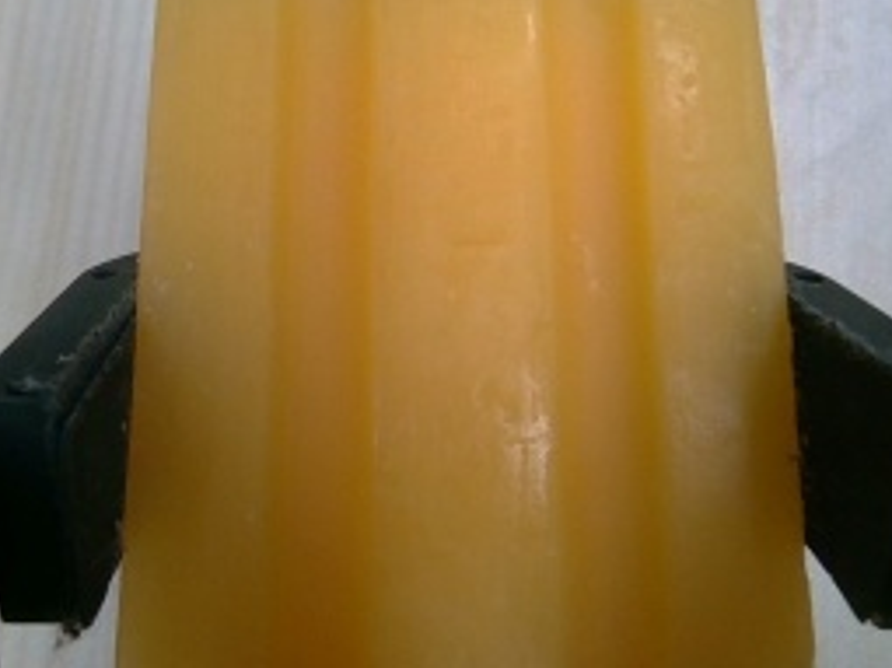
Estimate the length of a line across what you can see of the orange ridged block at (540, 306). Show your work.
Physical size ≈ 6.6 cm
Edge pixels: (141, 306), (785, 306)
Size in the image = 785 - 141 = 644 px
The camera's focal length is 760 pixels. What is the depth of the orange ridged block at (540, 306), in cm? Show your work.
Depth = focal length · physical size / size in the image = 760 · 6.6 / 644 = 7.8 cm
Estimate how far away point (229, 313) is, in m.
0.077
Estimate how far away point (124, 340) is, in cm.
7.9
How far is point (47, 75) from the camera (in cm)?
20.6
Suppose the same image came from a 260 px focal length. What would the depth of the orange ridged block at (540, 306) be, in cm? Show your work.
Depth = focal length · physical size / size in the image = 260 · 6.6 / 644 = 2.7 cm
